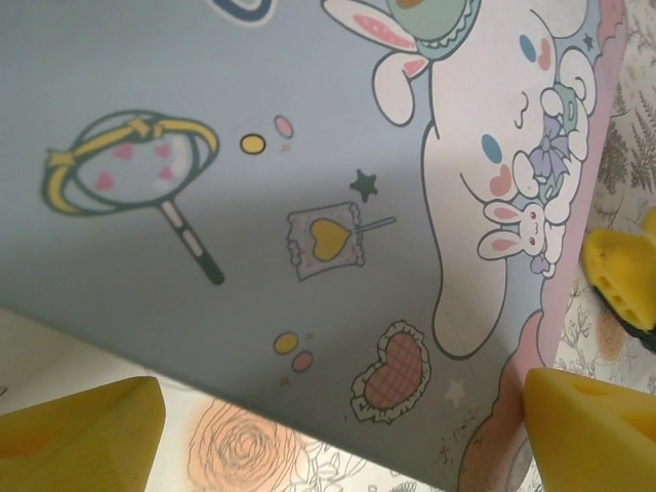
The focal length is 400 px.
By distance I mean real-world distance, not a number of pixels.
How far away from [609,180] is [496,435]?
27.5cm

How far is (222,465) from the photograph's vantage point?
12.8 centimetres

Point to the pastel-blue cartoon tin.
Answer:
(256, 205)

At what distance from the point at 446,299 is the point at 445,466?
3.5 centimetres

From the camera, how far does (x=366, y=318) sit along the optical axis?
76 mm

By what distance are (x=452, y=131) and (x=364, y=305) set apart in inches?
1.63

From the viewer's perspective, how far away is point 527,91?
0.09 meters

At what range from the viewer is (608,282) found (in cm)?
24.4

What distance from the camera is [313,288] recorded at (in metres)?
0.07

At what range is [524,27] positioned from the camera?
95 mm

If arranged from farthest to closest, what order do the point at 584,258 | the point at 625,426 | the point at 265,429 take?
the point at 584,258
the point at 265,429
the point at 625,426

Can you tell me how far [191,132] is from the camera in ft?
0.20

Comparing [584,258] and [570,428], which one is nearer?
[570,428]

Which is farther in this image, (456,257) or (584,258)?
(584,258)

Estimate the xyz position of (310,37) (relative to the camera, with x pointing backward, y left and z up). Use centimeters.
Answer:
(-7.1, 0.4, 3.7)

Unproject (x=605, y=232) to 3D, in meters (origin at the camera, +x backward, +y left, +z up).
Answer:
(-0.241, -0.167, 0.009)

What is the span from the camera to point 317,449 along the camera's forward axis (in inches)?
5.77

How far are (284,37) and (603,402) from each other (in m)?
0.09
